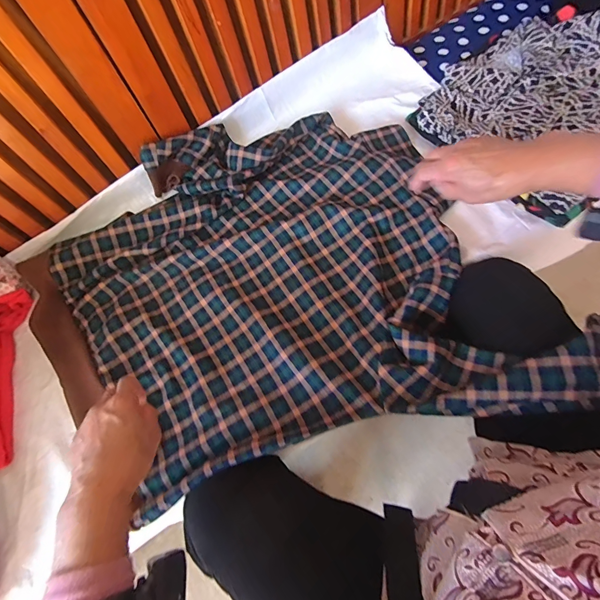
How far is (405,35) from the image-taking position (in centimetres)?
69.4

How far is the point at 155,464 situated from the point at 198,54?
0.603m

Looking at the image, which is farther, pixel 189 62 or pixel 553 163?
pixel 189 62

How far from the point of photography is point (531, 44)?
23.60 inches

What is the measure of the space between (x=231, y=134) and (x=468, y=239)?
45.9cm

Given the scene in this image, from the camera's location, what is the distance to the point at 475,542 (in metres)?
0.249

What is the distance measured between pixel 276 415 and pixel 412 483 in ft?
1.576

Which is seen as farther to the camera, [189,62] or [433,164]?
[189,62]

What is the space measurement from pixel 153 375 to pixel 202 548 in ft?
0.726

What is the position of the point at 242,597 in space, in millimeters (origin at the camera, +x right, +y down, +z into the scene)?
(-59, 300, 350)

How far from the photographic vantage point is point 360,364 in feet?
1.445

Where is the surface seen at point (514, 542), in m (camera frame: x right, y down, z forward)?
(0.138, 0.156, 0.226)

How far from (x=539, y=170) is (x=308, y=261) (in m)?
0.296

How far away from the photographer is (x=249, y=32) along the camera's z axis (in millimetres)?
532

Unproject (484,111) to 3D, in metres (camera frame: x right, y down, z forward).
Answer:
(0.316, -0.325, 0.572)

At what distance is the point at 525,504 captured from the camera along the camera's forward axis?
25.5 cm

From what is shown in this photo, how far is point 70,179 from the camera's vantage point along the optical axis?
0.539 meters

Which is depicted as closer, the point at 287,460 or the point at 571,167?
the point at 571,167

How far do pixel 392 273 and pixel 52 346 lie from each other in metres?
0.526

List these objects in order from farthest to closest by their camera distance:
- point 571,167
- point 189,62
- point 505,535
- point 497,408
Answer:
point 189,62 > point 497,408 > point 571,167 > point 505,535

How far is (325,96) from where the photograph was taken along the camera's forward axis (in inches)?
25.28

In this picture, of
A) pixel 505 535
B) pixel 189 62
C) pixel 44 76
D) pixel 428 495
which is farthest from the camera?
pixel 428 495

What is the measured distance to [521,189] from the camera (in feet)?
1.119
